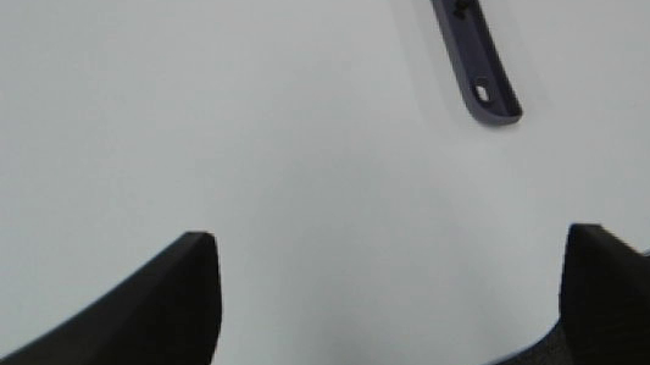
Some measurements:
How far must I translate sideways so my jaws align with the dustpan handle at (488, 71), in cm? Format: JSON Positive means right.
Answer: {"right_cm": 7.1}
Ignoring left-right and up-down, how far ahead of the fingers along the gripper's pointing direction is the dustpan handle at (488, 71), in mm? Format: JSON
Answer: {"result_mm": 281}
